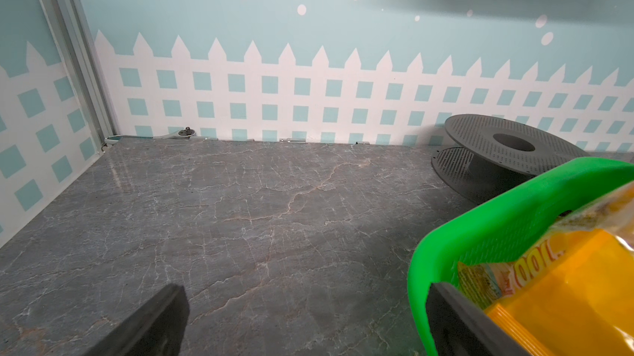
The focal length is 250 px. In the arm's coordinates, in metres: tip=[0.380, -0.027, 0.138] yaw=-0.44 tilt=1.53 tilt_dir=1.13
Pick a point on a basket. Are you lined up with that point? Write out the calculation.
Basket: pixel (490, 234)
Going straight down, the gripper lands: below the picture
Error right in the picture ≈ 0.147 m
Error up in the picture ≈ 0.082 m
Picture right, in the arm's axes = (cos(yaw), sin(yaw)) = (cos(-0.44), sin(-0.44)) = (0.905, -0.426)
Picture up, in the arm's axes = (-sin(yaw), cos(yaw)) = (0.426, 0.905)
Move = error right * picture right + error up * picture up = 0.147 * (0.905, -0.426) + 0.082 * (0.426, 0.905) = (0.168, 0.012) m
New position = tip + move = (0.380, -0.027) + (0.168, 0.012) = (0.548, -0.015) m
Distance to move = sqrt(0.168^2 + 0.012^2) = 0.168 m
Lined up (within 0.02 m)? 0.168 >= 0.02, so no
